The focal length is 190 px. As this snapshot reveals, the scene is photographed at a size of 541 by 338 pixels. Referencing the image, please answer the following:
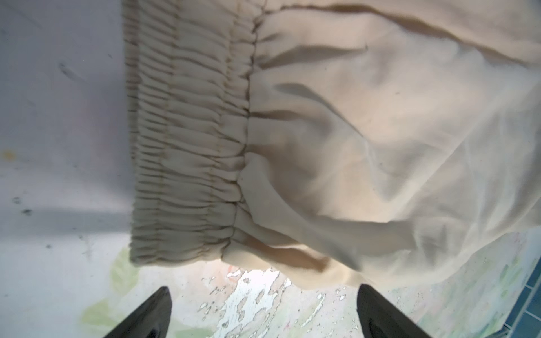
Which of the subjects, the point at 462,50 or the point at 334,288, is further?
the point at 334,288

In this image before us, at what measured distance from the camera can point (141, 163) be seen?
10.2cm

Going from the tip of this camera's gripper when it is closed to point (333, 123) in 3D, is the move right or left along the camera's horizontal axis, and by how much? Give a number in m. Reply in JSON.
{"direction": "right", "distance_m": 0.045}

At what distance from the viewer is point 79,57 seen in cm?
8.6

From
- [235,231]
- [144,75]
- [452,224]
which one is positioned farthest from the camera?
[452,224]

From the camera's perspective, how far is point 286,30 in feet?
0.34

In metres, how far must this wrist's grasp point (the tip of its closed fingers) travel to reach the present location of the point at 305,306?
0.13

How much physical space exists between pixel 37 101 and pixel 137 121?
0.04m

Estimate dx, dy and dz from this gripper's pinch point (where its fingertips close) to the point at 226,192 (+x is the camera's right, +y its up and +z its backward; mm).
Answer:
(-22, 46, -24)

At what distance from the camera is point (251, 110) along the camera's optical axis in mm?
110

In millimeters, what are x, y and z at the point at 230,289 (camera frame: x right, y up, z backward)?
(-27, -80, -155)

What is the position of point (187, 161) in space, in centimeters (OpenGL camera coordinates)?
(-4.3, 1.1, -10.7)

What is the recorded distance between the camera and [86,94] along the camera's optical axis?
0.297 feet

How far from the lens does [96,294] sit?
0.383ft

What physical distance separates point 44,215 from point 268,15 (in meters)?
0.15

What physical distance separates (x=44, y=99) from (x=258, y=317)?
0.20 meters

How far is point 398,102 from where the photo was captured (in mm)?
138

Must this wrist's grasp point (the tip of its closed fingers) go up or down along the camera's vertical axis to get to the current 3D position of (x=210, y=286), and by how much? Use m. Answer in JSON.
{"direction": "down", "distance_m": 0.023}

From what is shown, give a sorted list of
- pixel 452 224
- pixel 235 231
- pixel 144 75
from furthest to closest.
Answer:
1. pixel 452 224
2. pixel 235 231
3. pixel 144 75

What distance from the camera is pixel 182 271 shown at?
5.26 inches

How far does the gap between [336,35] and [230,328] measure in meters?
0.22

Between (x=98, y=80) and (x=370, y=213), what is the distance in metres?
0.19

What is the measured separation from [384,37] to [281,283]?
190 millimetres

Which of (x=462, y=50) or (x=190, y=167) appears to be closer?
(x=190, y=167)

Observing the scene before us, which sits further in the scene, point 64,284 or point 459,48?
point 459,48

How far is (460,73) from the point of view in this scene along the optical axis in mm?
149

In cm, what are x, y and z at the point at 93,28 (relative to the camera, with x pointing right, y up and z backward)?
(-7.7, 6.6, -8.6)
